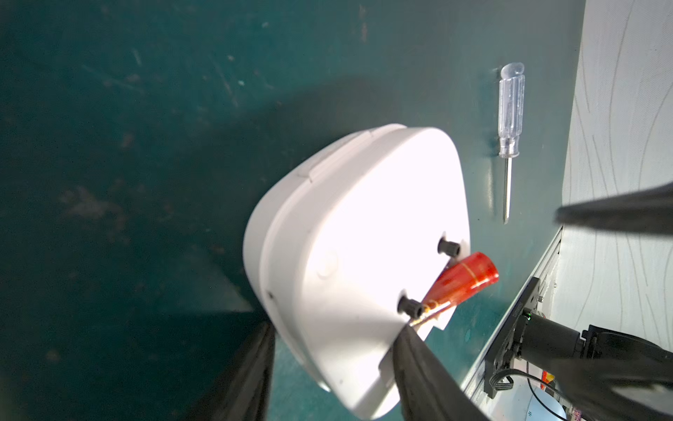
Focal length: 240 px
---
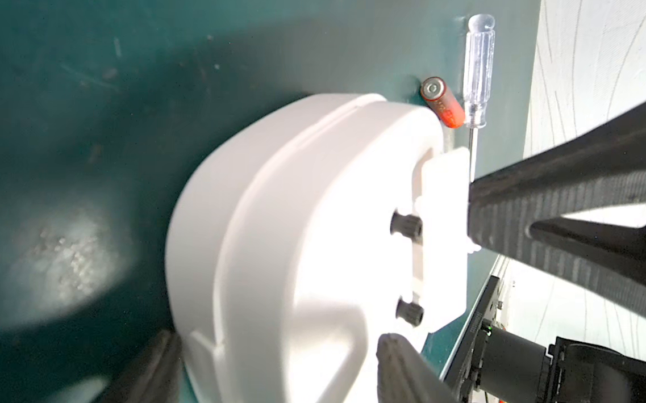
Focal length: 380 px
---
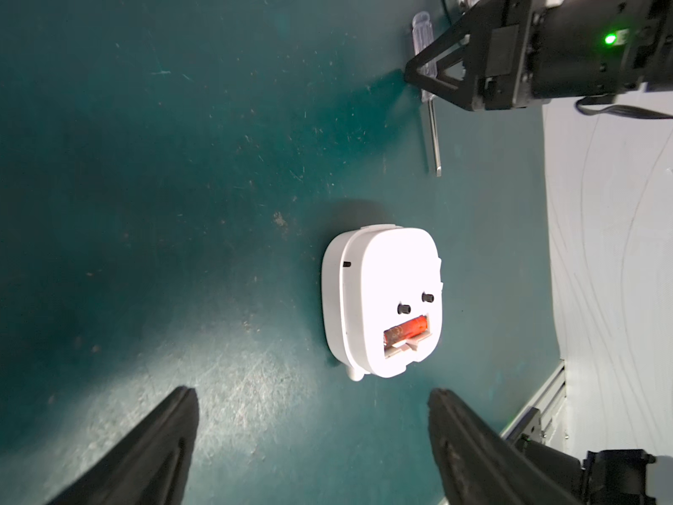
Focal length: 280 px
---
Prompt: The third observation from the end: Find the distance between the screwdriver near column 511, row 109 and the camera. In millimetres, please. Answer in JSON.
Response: {"estimate_mm": 199}

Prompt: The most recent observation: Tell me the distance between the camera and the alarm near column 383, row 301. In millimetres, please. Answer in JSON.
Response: {"estimate_mm": 179}

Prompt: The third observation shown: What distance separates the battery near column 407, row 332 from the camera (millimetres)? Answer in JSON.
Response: {"estimate_mm": 198}

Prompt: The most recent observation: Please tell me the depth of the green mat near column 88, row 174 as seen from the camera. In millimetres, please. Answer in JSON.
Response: {"estimate_mm": 106}

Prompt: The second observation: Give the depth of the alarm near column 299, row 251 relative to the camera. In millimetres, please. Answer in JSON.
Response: {"estimate_mm": 75}

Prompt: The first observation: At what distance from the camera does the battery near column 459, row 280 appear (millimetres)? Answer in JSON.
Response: {"estimate_mm": 105}

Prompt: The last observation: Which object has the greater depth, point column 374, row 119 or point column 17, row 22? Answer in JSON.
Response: {"estimate": "point column 374, row 119"}

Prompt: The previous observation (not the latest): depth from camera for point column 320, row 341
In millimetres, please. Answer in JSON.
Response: {"estimate_mm": 87}

